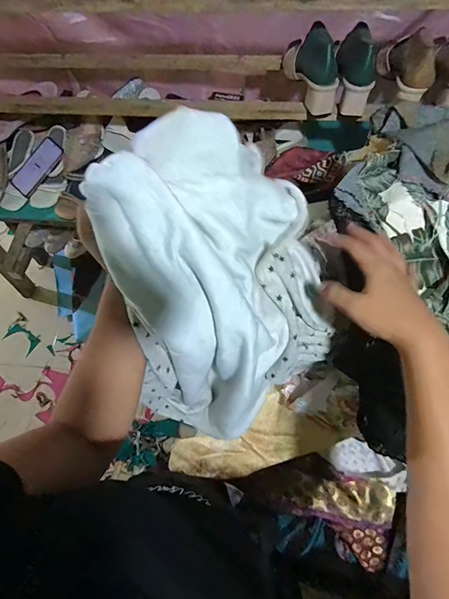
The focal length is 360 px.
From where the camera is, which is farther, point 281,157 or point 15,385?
point 15,385

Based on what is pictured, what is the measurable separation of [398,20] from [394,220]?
0.67m

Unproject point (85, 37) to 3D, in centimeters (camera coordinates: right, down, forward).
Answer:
(-39.8, -74.9, 94.6)

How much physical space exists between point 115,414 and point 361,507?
49.6cm

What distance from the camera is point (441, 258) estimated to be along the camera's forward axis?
45.7cm

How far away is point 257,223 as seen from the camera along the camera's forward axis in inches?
11.84

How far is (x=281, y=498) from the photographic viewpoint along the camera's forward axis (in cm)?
70.2

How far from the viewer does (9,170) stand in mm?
955

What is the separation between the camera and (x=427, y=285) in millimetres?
457

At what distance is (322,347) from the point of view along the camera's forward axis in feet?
1.60

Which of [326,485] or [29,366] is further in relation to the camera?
[29,366]

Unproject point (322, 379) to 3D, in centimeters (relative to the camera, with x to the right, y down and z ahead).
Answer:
(15.0, 12.0, 57.3)

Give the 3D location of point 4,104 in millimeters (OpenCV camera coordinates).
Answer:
(-617, -548, 935)

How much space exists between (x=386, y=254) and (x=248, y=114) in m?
0.54

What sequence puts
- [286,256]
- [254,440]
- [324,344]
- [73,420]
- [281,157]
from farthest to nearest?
1. [281,157]
2. [254,440]
3. [324,344]
4. [286,256]
5. [73,420]

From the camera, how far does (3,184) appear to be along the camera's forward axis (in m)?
0.95

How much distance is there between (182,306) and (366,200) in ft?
1.12

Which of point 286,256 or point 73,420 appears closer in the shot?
point 73,420

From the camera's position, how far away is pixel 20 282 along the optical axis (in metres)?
1.39

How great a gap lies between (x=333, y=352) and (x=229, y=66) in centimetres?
76.0

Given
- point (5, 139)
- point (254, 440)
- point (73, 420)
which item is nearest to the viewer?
point (73, 420)

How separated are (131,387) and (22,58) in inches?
36.63

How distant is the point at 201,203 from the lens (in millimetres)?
242
